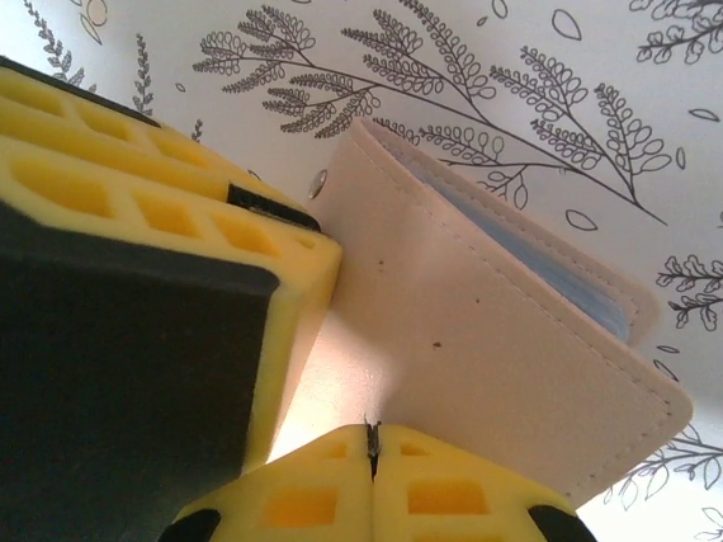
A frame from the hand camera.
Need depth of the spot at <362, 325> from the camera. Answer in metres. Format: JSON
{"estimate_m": 0.095}
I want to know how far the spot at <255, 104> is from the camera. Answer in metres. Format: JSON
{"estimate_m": 0.119}
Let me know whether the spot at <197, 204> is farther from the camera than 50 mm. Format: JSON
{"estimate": true}
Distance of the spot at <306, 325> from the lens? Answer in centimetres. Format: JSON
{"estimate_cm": 7.0}
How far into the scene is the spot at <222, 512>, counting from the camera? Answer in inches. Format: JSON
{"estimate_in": 2.5}
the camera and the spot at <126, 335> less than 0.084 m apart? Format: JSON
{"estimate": true}
